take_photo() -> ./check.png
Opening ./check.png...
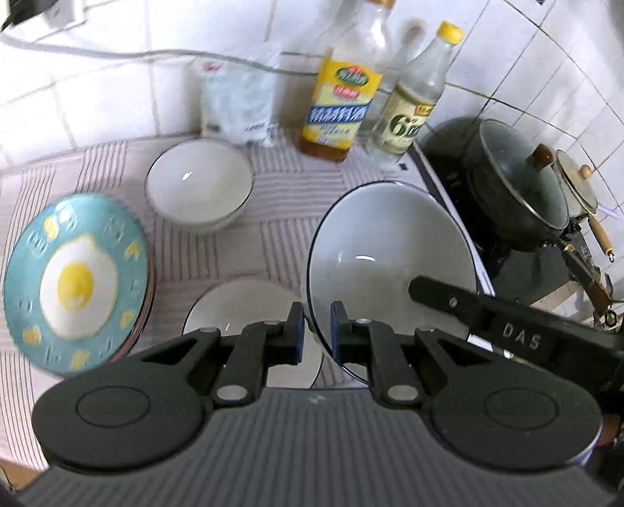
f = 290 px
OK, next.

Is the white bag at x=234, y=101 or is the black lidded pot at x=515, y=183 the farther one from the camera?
the black lidded pot

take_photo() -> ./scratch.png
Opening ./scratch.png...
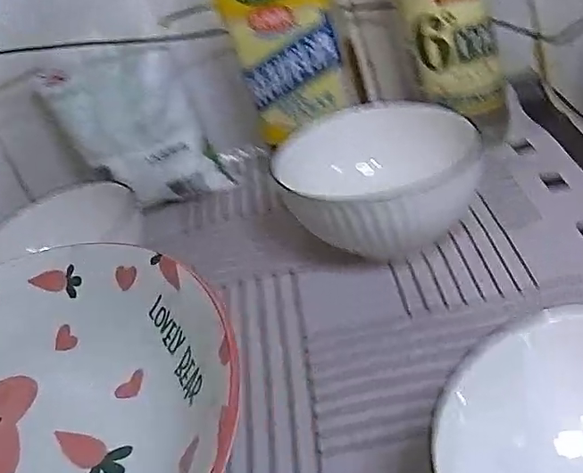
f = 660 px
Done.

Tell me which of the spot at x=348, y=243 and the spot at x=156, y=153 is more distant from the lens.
the spot at x=156, y=153

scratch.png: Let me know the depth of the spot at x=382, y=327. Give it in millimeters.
343 mm

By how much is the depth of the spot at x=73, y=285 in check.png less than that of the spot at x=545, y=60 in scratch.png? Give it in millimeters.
304 mm

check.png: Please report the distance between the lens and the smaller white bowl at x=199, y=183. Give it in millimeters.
330 mm

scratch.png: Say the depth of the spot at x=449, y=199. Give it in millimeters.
340 mm

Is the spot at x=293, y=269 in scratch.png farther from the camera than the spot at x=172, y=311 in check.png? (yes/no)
yes

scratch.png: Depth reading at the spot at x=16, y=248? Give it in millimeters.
433 mm

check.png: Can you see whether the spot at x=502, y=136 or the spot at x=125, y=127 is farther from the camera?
the spot at x=502, y=136

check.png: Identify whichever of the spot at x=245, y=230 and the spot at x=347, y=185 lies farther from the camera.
the spot at x=347, y=185

